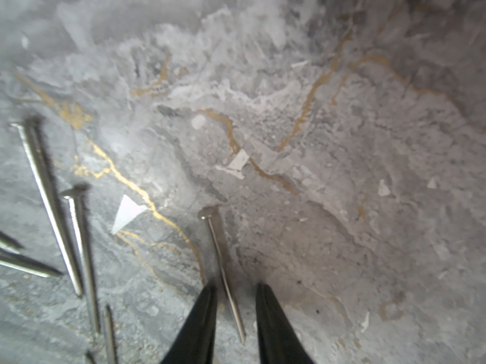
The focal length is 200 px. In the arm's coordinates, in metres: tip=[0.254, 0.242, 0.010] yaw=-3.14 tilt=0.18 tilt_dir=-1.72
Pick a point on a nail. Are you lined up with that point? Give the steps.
Nail: at (26, 128)
Going straight down, the gripper lands at: (242, 295)
Error right in the image ~ -0.077 m
Error up in the image ~ 0.071 m
Image right, in the arm's axes = (cos(yaw), sin(yaw)) = (cos(-3.14), sin(-3.14)) = (-1.000, -0.002)
Image up, in the arm's axes = (-sin(yaw), cos(yaw)) = (0.002, -1.000)
Move = error right * image right + error up * image up = -0.077 * (-1.000, -0.002) + 0.071 * (0.002, -1.000) = (0.077, -0.071) m
New position = tip + move = (0.254, 0.242) + (0.077, -0.071) = (0.331, 0.171) m
Distance to move = sqrt(0.077**2 + (-0.071)**2) = 0.105 m
Lined up (within 0.02 m)? 0.105 >= 0.02, so no
